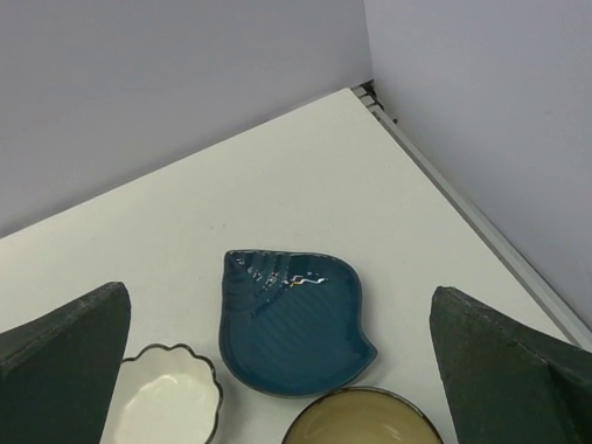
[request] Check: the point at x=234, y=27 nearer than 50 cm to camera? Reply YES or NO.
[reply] NO.
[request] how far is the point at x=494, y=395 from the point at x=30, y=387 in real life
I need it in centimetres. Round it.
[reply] About 9 cm.
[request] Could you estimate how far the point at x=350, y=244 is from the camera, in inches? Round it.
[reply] About 23 in.
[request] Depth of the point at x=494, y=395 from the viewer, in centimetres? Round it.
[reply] About 10 cm.
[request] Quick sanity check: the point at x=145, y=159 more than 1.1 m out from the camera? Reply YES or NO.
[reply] NO.
